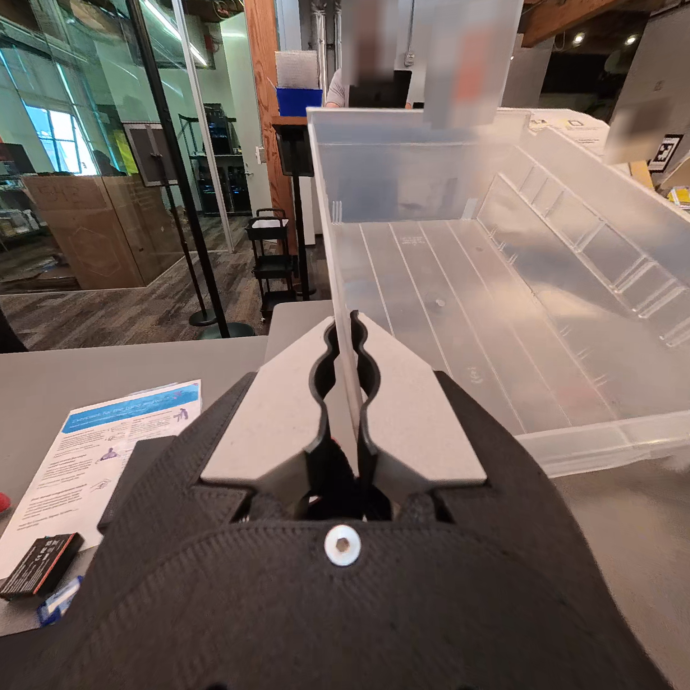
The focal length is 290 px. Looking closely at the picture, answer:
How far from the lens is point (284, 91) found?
4.317 ft

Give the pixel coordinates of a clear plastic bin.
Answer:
(485, 317)

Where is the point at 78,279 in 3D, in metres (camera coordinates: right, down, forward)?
(-2.508, -0.620, 2.721)

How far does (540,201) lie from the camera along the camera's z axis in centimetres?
25.9

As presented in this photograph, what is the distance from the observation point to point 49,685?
3.8cm

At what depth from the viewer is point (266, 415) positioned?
0.258 ft

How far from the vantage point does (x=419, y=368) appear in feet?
0.313

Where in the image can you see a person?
[337,89]

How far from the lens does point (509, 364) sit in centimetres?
22.5

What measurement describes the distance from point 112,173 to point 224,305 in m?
2.453

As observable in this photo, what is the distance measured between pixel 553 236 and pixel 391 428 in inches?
10.39

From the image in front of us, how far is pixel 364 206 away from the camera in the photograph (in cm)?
31.8

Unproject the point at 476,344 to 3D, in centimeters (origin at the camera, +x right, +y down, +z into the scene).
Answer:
(10.7, -0.1, 23.6)

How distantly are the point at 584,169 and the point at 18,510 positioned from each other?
28.04 inches

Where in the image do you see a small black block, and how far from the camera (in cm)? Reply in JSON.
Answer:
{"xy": [41, 564], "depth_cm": 30.2}

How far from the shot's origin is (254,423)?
76mm

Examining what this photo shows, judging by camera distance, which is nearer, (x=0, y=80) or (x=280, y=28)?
(x=280, y=28)

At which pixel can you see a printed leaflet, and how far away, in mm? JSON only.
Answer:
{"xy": [93, 455], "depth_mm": 442}

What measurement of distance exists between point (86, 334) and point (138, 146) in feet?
4.415

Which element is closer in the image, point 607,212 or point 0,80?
point 607,212
